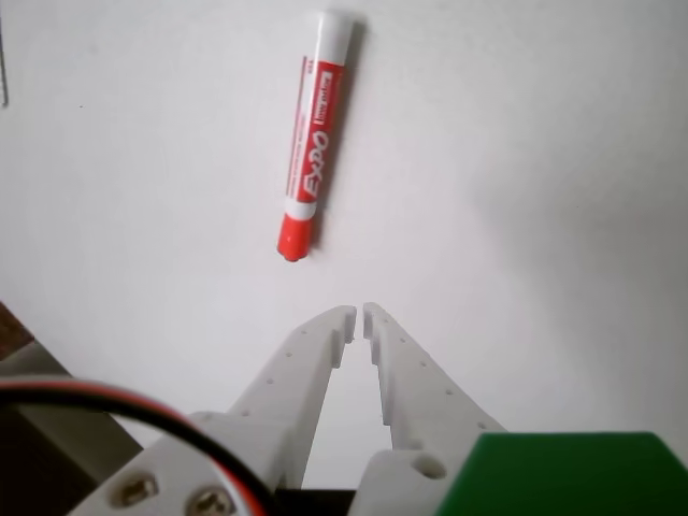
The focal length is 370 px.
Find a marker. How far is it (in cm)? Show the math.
Position in the image: (320, 65)
Edge pixels: (294, 133), (331, 140)
Span in pixels = √((331 − 294)² + (140 − 133)²) = 38 px
Actual span ≈ 1.6 cm
Distance = focal length × actual span / span in pixels = 370 × 1.6 / 38 = 15.6 cm
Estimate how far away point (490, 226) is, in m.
0.171
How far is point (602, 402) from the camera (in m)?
0.195
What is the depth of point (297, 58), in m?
0.163
